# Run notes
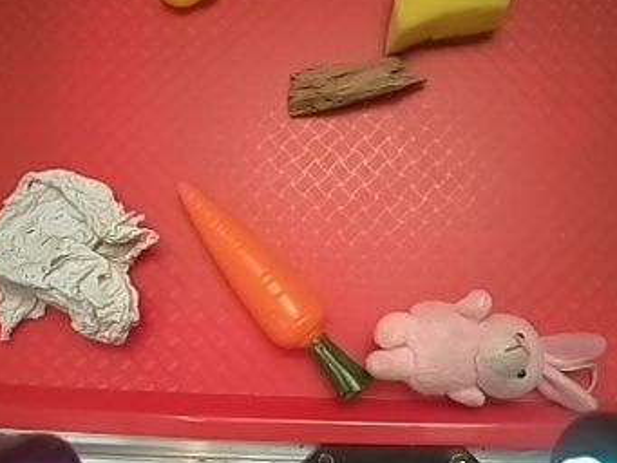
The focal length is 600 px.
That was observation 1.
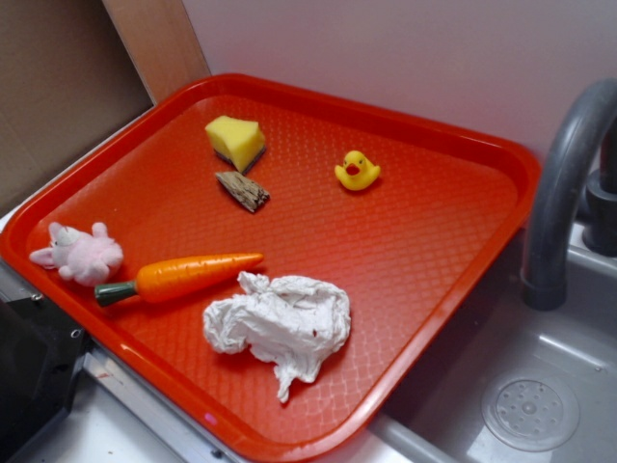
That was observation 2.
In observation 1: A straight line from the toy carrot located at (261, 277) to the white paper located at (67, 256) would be 4 in long.
